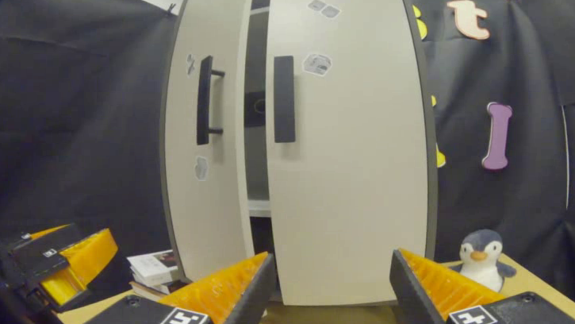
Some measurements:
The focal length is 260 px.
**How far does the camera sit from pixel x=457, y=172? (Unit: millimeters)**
Approximately 789mm.

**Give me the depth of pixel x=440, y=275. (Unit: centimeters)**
About 9.8cm from the camera.

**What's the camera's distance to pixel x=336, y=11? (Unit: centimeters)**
Pixel x=336, y=11 sits about 34.7cm away.

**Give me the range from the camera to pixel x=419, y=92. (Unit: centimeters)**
32.2cm from the camera.

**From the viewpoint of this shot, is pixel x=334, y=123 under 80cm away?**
yes

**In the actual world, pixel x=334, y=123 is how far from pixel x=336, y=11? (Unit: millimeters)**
Estimated: 221mm.

